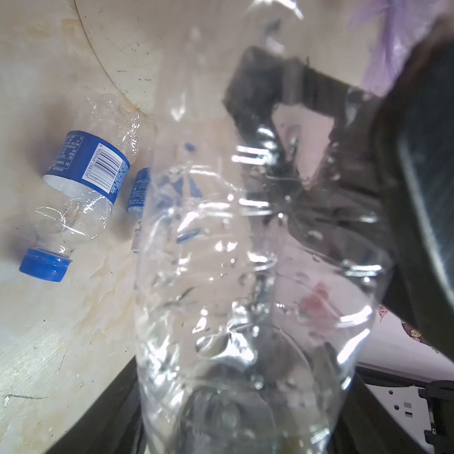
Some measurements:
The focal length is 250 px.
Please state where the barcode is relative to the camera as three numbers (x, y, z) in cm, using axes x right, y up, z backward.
-11.0, 4.0, -21.7
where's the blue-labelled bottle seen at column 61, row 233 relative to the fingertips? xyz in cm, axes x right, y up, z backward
-16.1, 3.5, -14.3
